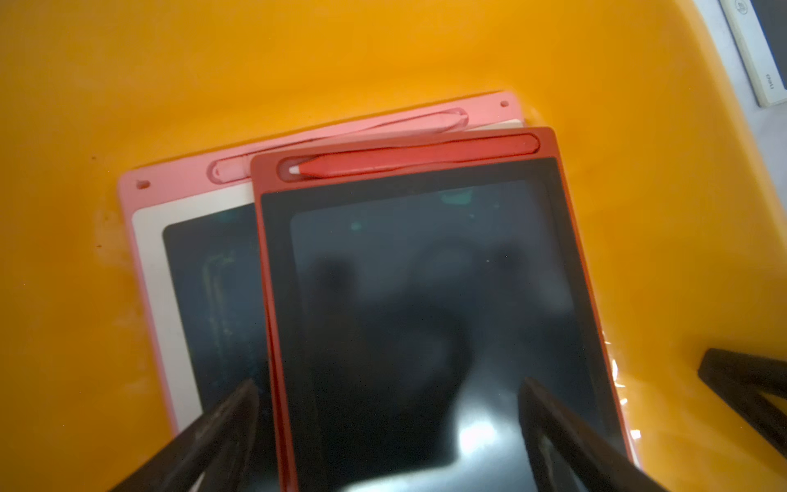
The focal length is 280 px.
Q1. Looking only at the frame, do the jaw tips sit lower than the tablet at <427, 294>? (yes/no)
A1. yes

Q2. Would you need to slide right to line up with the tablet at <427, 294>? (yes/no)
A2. yes

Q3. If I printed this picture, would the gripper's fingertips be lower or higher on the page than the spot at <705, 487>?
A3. higher

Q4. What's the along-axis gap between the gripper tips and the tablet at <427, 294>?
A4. about 1.4 inches

